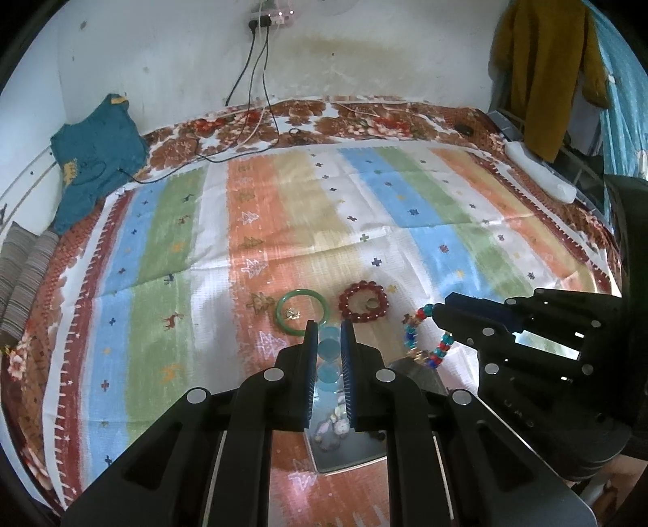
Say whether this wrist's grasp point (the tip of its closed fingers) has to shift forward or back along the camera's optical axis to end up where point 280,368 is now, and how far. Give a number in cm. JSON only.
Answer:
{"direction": "back", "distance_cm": 4.4}

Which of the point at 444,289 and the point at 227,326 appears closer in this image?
the point at 227,326

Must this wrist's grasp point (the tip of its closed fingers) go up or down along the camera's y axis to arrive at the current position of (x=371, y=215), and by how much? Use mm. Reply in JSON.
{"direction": "up", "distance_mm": 138}

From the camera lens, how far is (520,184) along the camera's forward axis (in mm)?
685

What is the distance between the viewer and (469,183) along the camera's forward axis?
0.620 metres

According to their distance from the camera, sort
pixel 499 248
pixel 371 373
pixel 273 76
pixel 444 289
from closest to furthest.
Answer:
pixel 371 373 < pixel 444 289 < pixel 499 248 < pixel 273 76

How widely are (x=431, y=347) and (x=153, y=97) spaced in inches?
47.18

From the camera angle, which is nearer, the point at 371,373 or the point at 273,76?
the point at 371,373

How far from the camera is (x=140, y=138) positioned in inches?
25.33

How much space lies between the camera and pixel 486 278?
39.1cm

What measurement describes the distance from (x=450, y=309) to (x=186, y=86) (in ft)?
3.614

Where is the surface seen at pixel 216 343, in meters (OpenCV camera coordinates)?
(-0.146, 0.099, 0.290)

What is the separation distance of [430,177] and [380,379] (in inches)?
25.98

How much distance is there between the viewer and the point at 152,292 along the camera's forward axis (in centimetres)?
33.1

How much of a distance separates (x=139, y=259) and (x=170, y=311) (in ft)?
0.528

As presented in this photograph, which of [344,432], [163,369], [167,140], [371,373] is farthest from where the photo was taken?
[167,140]

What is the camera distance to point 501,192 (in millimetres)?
615

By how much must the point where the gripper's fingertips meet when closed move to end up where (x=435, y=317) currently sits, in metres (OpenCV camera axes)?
(0.073, 0.000, 0.027)

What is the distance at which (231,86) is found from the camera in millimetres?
731

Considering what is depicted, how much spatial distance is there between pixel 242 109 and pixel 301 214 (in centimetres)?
67.8

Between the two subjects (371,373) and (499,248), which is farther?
(499,248)

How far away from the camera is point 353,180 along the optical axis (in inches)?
22.07

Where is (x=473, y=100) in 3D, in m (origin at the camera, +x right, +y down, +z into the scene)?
(0.776, -0.892, 0.941)

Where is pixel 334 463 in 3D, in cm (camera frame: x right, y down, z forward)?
(0.6, 20.8, 20.5)

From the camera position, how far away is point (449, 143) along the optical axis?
813 millimetres

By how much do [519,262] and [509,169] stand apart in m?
0.607

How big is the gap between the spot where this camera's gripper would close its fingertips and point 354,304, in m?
0.223
